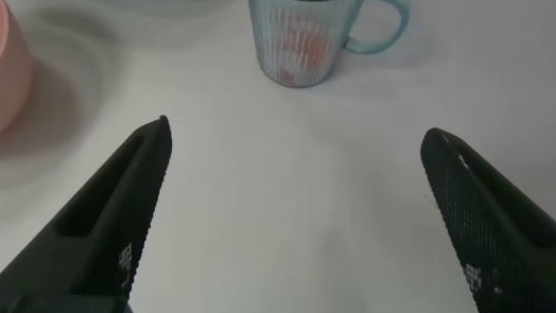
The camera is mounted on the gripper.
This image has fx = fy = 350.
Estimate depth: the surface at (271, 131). 289mm.
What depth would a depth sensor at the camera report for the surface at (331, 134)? 291mm.
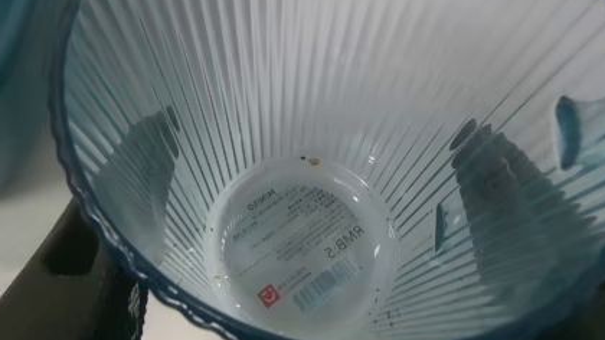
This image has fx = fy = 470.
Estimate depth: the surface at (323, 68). 142mm.
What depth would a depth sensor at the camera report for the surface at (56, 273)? 76mm.
